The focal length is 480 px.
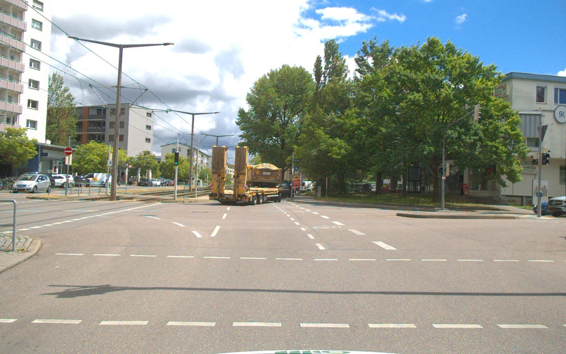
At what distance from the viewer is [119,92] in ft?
100

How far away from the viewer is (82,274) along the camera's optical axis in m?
7.31

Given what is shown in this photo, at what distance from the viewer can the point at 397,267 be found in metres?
8.30

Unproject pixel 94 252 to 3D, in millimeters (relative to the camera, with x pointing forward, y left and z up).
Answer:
(9421, 3825, -1480)

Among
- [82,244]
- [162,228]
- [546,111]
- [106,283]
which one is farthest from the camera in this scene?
[546,111]

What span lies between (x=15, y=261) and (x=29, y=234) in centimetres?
421

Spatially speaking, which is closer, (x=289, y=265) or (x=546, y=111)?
(x=289, y=265)

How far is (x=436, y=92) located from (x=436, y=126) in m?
5.56

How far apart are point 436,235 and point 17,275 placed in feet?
33.6

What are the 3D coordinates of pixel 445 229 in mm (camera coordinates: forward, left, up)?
(15118, -5022, -1686)

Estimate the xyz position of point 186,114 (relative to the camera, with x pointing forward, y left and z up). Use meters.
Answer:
(60.45, 12.84, 7.23)

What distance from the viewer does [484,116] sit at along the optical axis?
34.1 metres

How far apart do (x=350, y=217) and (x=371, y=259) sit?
10.7m

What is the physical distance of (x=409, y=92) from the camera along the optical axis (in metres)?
39.8

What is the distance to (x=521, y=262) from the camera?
348 inches

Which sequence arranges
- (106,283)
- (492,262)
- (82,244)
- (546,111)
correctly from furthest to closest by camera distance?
(546,111), (82,244), (492,262), (106,283)

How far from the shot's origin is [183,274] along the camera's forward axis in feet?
24.4

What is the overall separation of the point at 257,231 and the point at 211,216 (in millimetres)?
5870

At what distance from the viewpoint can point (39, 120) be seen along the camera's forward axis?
228 ft

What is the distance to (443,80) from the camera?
34236 mm

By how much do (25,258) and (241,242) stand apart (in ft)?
15.2

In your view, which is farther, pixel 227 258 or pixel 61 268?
pixel 227 258

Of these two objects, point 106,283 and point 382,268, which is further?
point 382,268
